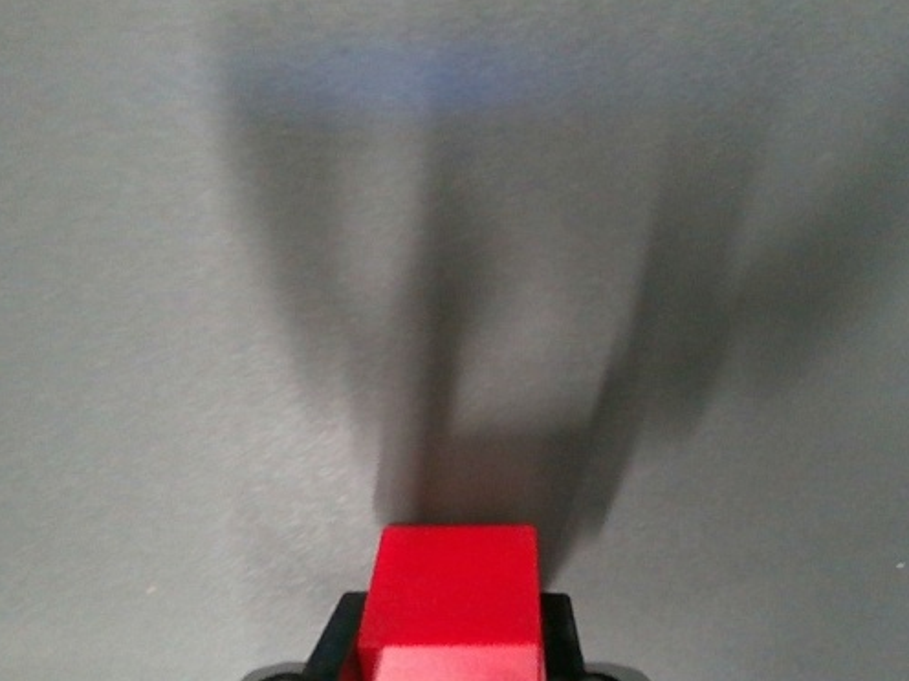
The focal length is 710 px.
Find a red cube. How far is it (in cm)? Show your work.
Pixel: (451, 630)
Opposite edges: (360, 641), (541, 641)
Size in the image = 541 - 360 = 181 px
True size ~ 3.4 cm
Distance from the camera = focal length * true size / size in the image = 710 * 3.4 / 181 = 13.3 cm
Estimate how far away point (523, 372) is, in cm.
15.1
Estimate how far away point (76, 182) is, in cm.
13.0
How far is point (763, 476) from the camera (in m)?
0.166
